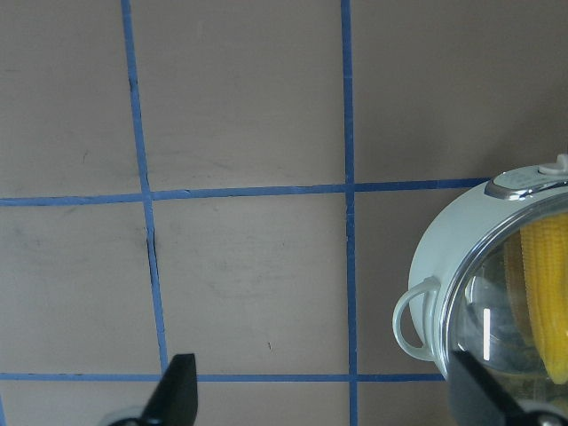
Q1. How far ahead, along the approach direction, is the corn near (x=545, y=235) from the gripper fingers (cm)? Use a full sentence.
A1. The approach-axis offset between the TCP and the corn near (x=545, y=235) is 21.5 centimeters.

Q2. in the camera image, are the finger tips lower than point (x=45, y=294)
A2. Yes.

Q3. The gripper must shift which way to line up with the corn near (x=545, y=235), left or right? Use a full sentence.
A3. With the gripper as reference, the corn near (x=545, y=235) sits to the right.

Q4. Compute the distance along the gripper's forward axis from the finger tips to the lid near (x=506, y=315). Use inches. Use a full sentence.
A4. The axial distance from the jaws to the lid near (x=506, y=315) is 10.7 inches.

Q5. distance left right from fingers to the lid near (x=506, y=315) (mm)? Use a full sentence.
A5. For the fingers to line up with the lid near (x=506, y=315), the hand should shift 223 millimeters right.

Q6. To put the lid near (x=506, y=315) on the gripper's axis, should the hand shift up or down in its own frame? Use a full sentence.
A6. In the gripper's own frame, pointing straight at the lid near (x=506, y=315) requires the gripper to move down.

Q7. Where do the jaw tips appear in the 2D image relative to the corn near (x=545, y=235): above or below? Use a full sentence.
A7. In the 2D image, the jaw tips are below the corn near (x=545, y=235).

